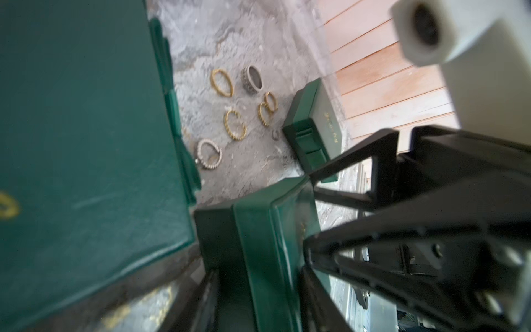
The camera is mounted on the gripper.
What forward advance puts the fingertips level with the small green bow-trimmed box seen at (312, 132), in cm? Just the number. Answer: 11
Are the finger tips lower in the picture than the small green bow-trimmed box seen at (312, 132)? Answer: yes
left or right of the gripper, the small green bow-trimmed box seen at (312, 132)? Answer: right
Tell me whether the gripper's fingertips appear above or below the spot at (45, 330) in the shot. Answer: above
